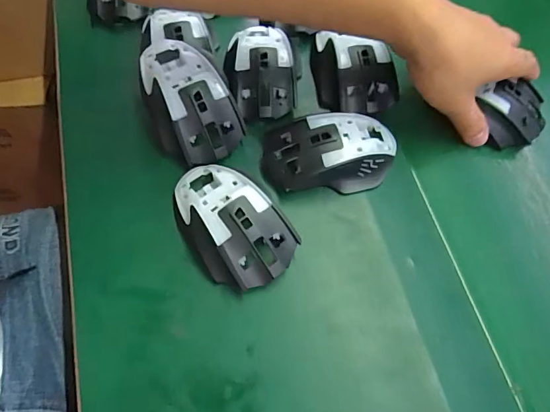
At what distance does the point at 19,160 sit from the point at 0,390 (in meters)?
0.554

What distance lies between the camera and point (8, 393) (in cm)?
30.9

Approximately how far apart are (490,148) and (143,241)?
1.097ft

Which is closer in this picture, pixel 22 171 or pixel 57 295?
pixel 57 295

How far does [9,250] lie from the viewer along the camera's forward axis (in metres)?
0.400

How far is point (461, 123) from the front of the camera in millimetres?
357

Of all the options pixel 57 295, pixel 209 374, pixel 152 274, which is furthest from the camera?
pixel 57 295

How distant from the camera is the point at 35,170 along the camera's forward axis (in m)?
0.768

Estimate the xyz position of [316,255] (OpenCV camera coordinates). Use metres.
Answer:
(0.034, 0.040, 0.331)

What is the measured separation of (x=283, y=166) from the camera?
0.344 metres

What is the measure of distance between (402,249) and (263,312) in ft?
0.415

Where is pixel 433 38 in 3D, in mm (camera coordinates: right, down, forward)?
(114, -120, 289)

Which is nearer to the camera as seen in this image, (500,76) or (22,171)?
(500,76)

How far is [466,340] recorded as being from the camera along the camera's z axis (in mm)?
301

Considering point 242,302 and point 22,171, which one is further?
point 22,171

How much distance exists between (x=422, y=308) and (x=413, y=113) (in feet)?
0.610

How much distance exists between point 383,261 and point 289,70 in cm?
19.0

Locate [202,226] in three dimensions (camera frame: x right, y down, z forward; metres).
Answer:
(-0.055, 0.016, 0.309)

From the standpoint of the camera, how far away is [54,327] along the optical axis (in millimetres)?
375

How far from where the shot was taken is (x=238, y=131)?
0.360 meters

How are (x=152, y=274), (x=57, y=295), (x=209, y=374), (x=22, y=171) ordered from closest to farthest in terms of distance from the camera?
(x=209, y=374), (x=152, y=274), (x=57, y=295), (x=22, y=171)

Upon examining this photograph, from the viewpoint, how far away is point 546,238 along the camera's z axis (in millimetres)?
351

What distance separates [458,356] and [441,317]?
29 mm
